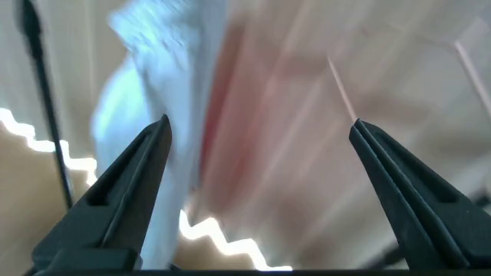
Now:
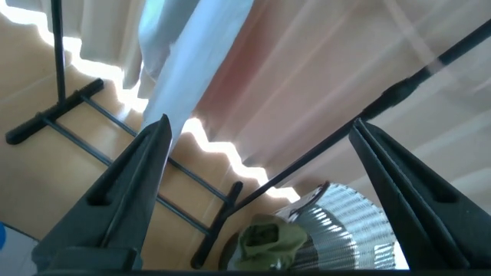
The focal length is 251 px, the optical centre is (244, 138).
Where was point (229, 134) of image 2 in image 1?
[248, 230]
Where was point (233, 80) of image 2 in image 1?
[244, 182]
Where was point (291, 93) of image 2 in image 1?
[305, 190]
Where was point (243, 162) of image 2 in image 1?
[268, 262]
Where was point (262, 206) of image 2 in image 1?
out of view
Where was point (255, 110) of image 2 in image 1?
[271, 207]
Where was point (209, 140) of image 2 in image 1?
[228, 240]
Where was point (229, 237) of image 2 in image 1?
out of view
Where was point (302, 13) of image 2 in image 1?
[301, 121]
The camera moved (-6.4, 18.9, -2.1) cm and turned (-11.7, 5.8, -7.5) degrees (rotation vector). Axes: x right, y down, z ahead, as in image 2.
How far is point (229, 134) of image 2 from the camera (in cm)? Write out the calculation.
Match in image 1: (248, 230)
Lens distortion: small
With the camera's turn undone = (248, 230) rotated by (11.7, -5.8, 7.5) degrees = (215, 174)
Shift in y = 174 - 134 = 40 px
Pixels from centre = 174 - 138 = 36 px
Depth = (focal length * move down - pixels from centre * move ahead) / shift = (251 * 18.9 - 36 * (-2.1)) / 40 = (4743.9 - (-75.6)) / 40 = 4819.5 / 40 = 120.5 cm
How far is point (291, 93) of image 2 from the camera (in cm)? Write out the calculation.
Match in image 1: (305, 190)
Lens distortion: small
With the camera's turn undone = (305, 190) rotated by (11.7, -5.8, 7.5) degrees = (274, 143)
Shift in y = 143 - 93 = 50 px
Pixels from centre = 143 - 138 = 5 px
Depth = (focal length * move down - pixels from centre * move ahead) / shift = (251 * 18.9 - 5 * (-2.1)) / 50 = (4743.9 - (-10.5)) / 50 = 4754.4 / 50 = 95.1 cm
